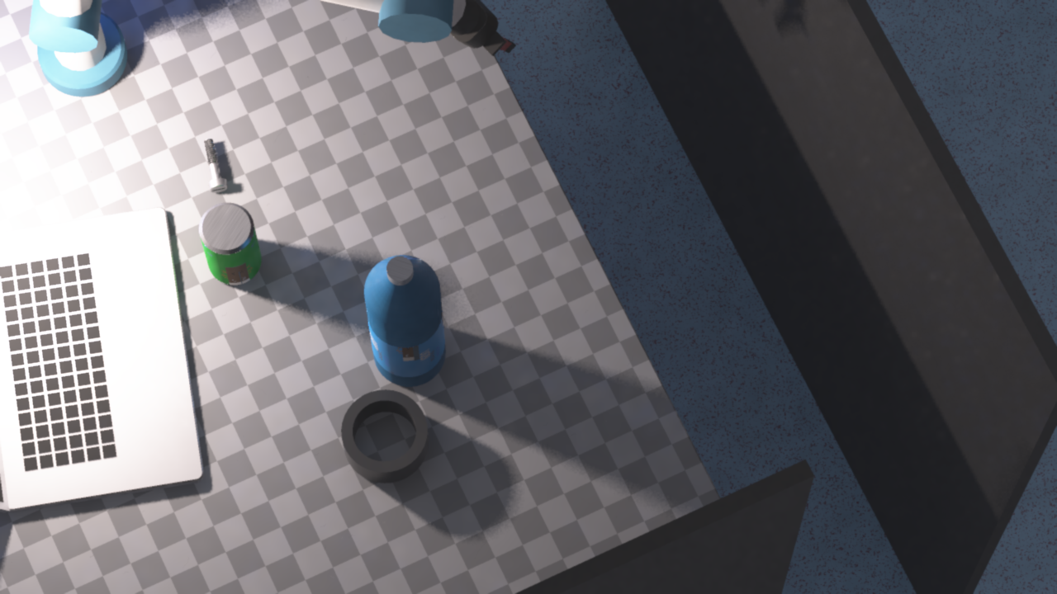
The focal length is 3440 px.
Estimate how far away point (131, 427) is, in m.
4.140
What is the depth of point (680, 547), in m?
3.598
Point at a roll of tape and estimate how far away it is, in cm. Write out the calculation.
Position in the image: (383, 405)
Opposite edges: (376, 390), (394, 482)
Apparent size = √((394 − 376)² + (482 − 390)²) = 94 px
Actual size ≈ 11.2 cm
Distance from the camera = focal length × actual size / apparent size = 3440 × 11.2 / 94 = 409.9 cm
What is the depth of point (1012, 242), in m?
5.083
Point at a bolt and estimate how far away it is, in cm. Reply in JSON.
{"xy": [214, 168], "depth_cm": 424.1}
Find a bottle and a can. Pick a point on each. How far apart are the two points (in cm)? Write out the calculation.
Bottle: at (405, 320), depth ≈ 394.1 cm
Can: at (230, 243), depth ≈ 409.8 cm
Gap across the image ≈ 23.2 cm
Depth gap = 409.8 − 394.1 = 15.7 cm
Total distance = √(gap across the image² + depth gap²) = √(23.2² + 15.7²) = 28.0 cm
